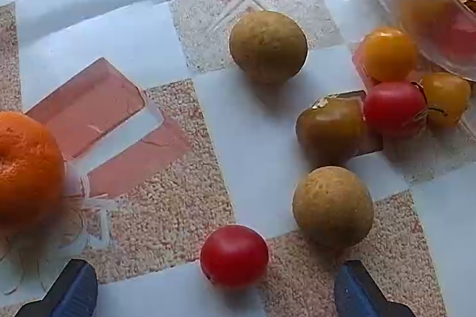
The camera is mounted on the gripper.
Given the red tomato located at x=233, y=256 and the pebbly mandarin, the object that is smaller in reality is the red tomato.
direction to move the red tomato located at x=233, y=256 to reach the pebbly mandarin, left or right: left
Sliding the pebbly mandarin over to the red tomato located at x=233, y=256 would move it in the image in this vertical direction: down.
